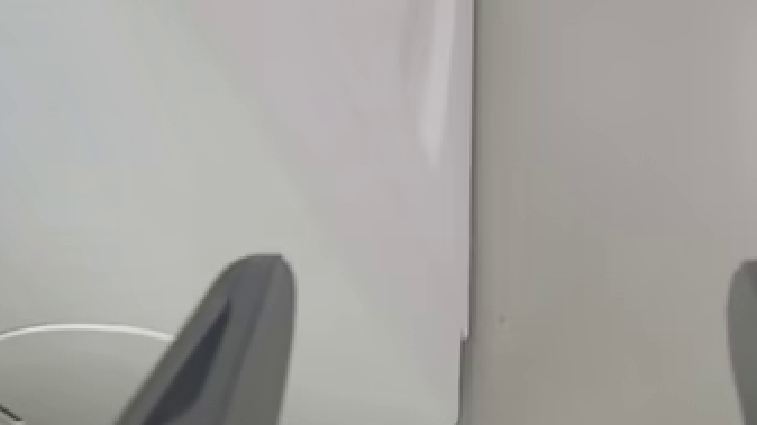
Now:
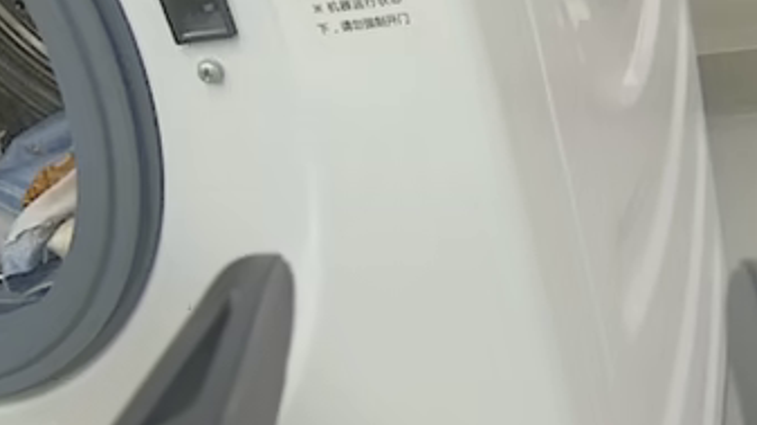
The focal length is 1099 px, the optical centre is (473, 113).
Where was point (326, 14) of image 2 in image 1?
out of view
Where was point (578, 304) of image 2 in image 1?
out of view
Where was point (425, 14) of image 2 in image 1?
out of view
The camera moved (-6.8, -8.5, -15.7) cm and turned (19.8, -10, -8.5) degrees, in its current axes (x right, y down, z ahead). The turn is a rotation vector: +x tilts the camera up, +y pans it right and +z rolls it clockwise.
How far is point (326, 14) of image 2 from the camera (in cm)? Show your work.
Match in image 1: out of view, so can't triangulate
Depth by eye ≈ 30.7 cm
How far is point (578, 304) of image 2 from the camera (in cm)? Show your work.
Match in image 1: out of view, so can't triangulate
Depth by eye ≈ 37.5 cm
